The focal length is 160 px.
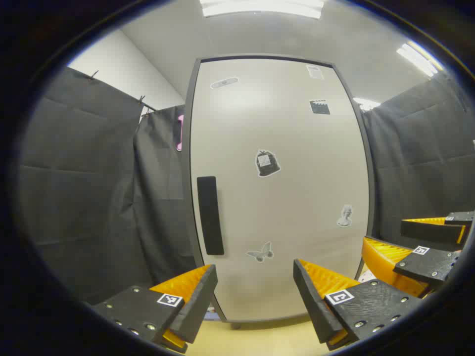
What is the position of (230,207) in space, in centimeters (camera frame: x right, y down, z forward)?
(-1.2, 5.9, 27.2)

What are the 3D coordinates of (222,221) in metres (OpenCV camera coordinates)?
(-0.028, 0.089, 0.270)

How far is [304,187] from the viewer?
0.880 feet

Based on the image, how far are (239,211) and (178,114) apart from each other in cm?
124.7

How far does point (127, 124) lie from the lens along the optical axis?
98.7 cm

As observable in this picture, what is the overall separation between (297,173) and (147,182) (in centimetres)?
104.3

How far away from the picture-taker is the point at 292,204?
26.7cm

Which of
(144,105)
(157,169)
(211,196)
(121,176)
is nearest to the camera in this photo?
(211,196)

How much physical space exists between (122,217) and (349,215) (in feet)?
3.623

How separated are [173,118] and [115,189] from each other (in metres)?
0.790

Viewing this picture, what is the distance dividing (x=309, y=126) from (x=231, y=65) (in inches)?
10.35

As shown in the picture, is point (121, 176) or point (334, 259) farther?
point (121, 176)

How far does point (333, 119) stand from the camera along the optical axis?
0.274 meters

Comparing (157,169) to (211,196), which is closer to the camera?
(211,196)

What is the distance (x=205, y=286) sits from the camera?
95 mm

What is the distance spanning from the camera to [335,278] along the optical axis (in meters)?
0.077

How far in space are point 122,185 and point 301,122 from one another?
108.6cm

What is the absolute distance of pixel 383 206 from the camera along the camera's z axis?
582mm

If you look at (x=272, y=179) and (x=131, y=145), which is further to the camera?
(x=131, y=145)

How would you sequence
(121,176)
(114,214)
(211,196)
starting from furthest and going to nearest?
1. (121,176)
2. (114,214)
3. (211,196)

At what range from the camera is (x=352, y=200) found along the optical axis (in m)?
0.261

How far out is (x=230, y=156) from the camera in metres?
0.281

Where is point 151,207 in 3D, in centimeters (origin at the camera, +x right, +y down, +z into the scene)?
(-59.2, 22.7, 94.9)
